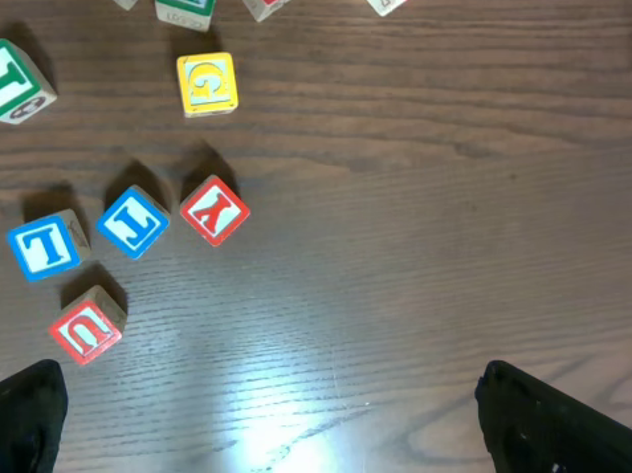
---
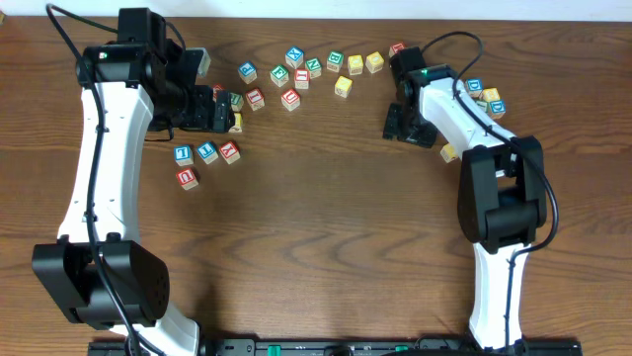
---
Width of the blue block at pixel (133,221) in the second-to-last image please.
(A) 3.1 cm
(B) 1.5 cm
(A)
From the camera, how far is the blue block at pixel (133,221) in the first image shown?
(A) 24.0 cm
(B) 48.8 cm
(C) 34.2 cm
(A)
